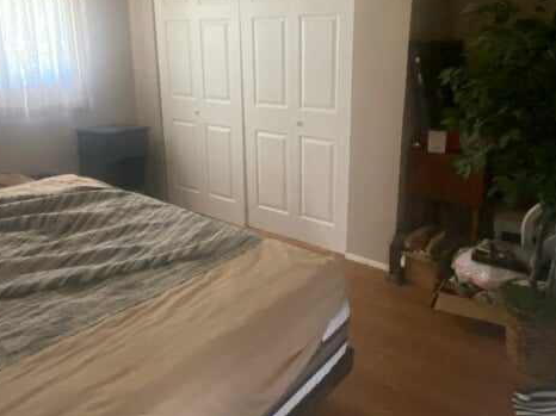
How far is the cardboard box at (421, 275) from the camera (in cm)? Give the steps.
Edge pixels: (430, 258), (426, 305)
True span ~ 27.2 cm
Apparent span = sqrt((430 - 426)**2 + (305 - 258)**2) = 47 px
Focal length ~ 480 px
Distance from the camera = focal length * true span / apparent span = 480 * 27.2 / 47 = 277.8 cm
